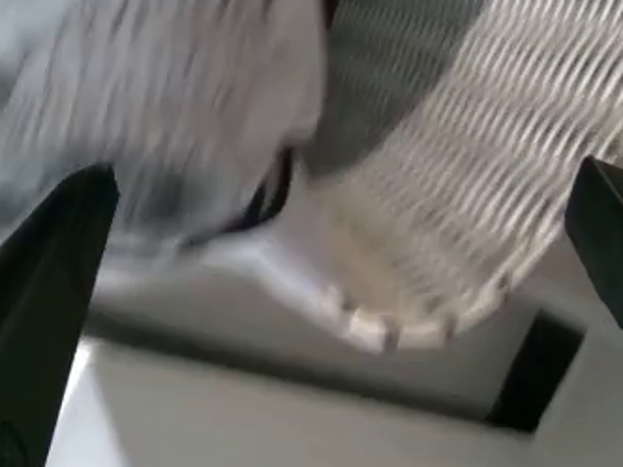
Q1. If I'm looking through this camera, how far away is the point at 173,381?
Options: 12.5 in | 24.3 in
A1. 24.3 in

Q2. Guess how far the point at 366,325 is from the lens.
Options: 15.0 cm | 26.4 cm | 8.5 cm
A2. 26.4 cm

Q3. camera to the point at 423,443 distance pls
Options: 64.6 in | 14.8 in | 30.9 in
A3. 30.9 in

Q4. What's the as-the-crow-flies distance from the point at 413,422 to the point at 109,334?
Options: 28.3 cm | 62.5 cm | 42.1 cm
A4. 42.1 cm

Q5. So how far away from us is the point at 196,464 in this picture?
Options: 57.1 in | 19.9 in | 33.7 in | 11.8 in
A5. 19.9 in

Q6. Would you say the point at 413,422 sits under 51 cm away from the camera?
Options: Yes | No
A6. No

